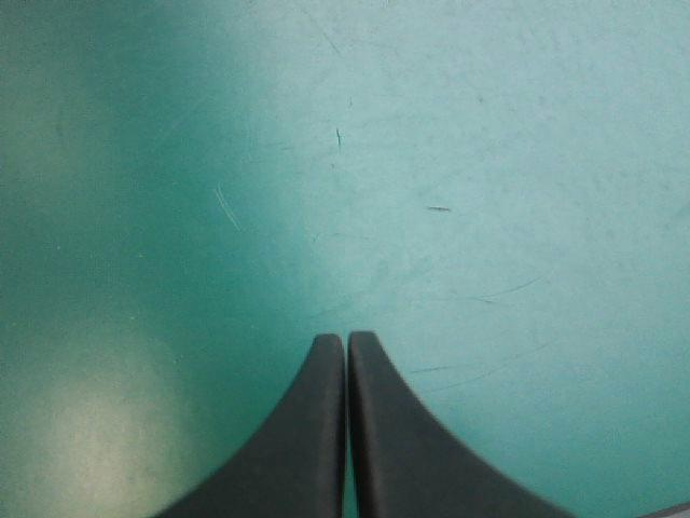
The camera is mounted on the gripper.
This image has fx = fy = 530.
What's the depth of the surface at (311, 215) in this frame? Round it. 0.21 meters
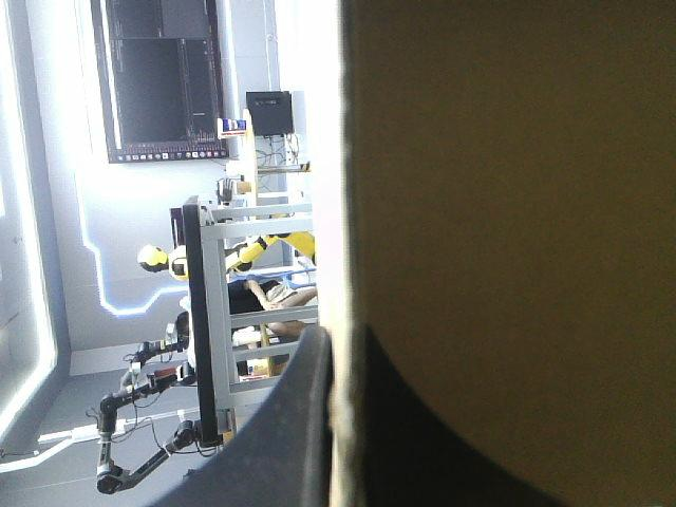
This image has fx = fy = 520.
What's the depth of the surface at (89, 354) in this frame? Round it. 5.69 meters
